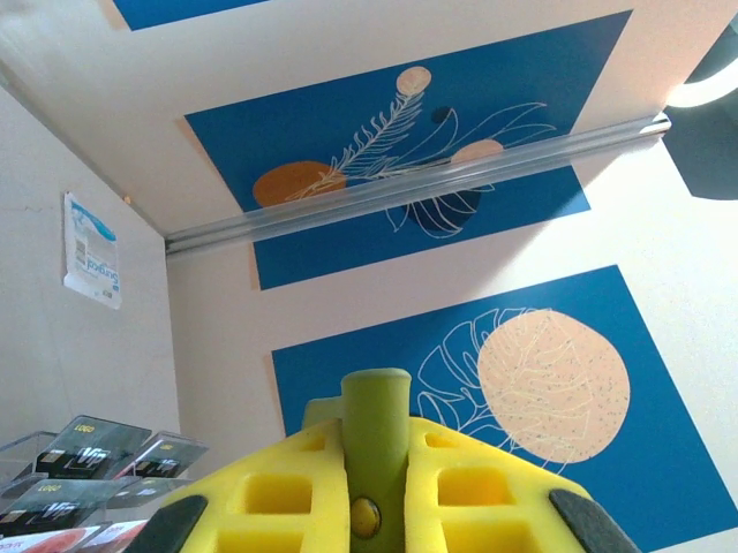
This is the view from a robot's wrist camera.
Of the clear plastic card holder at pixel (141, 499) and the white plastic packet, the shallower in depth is the clear plastic card holder.
